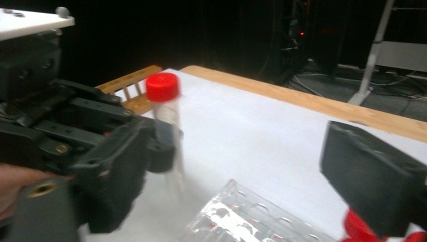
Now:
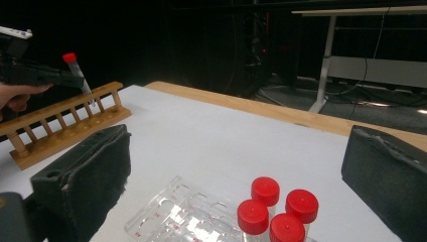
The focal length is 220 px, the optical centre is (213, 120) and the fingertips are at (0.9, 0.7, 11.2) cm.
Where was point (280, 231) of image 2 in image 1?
out of view
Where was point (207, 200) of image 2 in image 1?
[268, 212]
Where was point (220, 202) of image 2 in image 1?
[282, 216]
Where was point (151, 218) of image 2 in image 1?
[206, 227]
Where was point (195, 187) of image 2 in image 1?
[252, 195]
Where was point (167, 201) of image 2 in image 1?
[222, 209]
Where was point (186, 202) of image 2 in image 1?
[244, 212]
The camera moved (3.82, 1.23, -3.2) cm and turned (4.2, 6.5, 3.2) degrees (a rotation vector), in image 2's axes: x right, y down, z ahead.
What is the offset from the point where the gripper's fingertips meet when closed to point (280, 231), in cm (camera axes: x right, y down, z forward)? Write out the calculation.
Same point in image 1: out of view, so can't triangulate
Depth by eye: about 13.1 cm
Right of the camera = (x - centre x) * depth / focal length = (280 - 213) * 13.1 / 220 = 4.0 cm
Down from the camera = (y - centre y) * depth / focal length = (231 - 120) * 13.1 / 220 = 6.6 cm
From the fingertips = (right, down, depth) - fingertips = (4.0, 6.6, 13.1) - (0.9, 0.7, 11.2) = (3.1, 5.9, 1.9) cm
If I closed now, would that point be between the fingertips? no
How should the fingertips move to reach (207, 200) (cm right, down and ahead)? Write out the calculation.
Same point in image 1: (268, 212)
Lens distortion: small
With the camera's turn undone = (268, 212) rotated by (-4.2, -6.5, -3.2) degrees = (249, 227)
Shift in x = 249 - 207 = 42 px
Pixels from centre = 249 - 213 = 36 px
Depth = (focal length * move right - pixels from centre * move ahead) / shift = (220 * 3.82 - 36 * (-3.2)) / 42 = (840.4 - (-115.2)) / 42 = 955.6 / 42 = 22.8 cm
Right of the camera = (x - centre x) * depth / focal length = (207 - 213) * 22.8 / 220 = -0.6 cm
Down from the camera = (y - centre y) * depth / focal length = (200 - 120) * 22.8 / 220 = 8.3 cm
From the fingertips = (right, down, depth) - fingertips = (-0.6, 8.3, 22.8) - (0.9, 0.7, 11.2) = (-1.5, 7.6, 11.6) cm
If I closed now, would that point be between the fingertips? no
